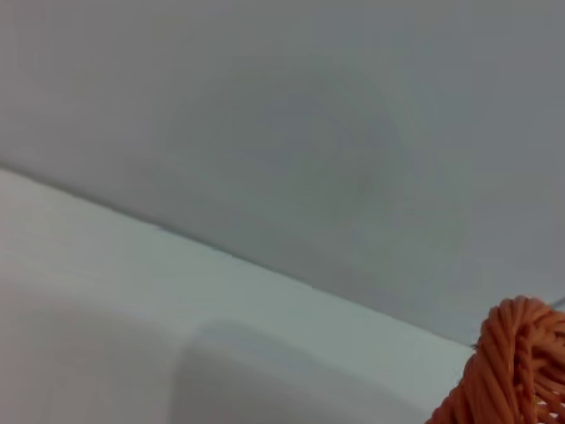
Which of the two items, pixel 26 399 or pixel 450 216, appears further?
pixel 450 216

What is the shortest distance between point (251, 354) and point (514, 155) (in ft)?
0.456

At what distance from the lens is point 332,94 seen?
0.914ft

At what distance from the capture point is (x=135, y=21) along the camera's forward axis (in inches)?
9.65

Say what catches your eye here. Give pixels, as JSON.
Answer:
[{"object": "orange basket", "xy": [561, 420]}]

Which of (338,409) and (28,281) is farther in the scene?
(338,409)

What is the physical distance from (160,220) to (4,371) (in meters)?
0.100

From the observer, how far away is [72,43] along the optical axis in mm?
249

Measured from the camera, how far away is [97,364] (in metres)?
0.264

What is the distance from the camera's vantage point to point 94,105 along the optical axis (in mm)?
270

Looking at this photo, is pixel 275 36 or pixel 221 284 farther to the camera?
pixel 221 284

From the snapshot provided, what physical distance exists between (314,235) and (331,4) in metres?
0.123

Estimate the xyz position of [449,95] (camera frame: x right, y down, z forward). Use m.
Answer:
(0.063, -0.044, 0.287)

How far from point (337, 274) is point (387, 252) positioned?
0.090ft

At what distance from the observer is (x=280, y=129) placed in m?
0.289

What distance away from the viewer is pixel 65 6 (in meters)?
0.239

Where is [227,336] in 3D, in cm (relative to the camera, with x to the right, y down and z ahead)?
(-2.3, 5.2, 31.6)

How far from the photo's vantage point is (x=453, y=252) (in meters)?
0.369
